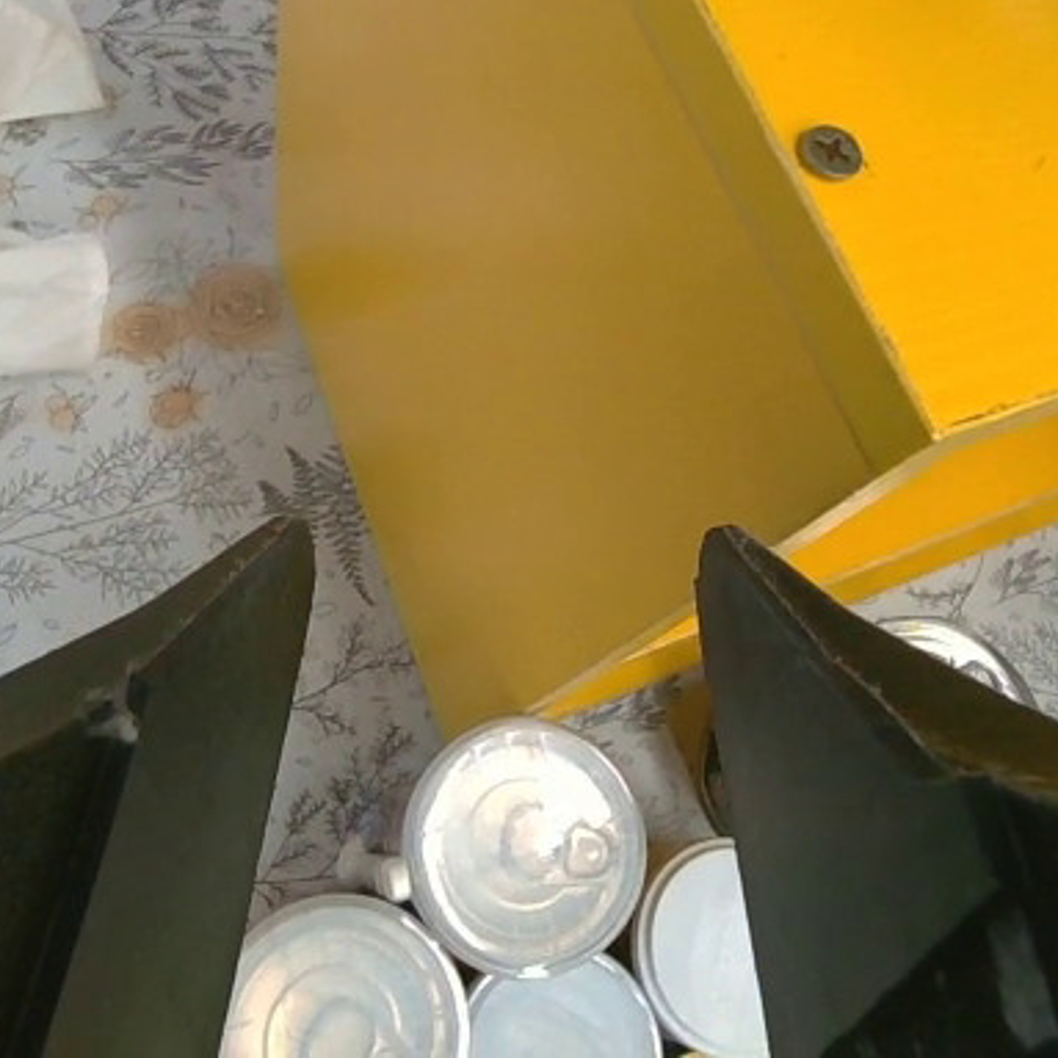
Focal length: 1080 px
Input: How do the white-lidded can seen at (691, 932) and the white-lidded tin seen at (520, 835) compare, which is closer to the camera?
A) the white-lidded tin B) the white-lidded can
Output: A
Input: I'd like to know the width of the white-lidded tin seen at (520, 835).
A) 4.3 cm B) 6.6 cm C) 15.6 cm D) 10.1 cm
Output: B
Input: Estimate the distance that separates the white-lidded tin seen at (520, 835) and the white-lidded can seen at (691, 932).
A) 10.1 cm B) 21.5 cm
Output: A
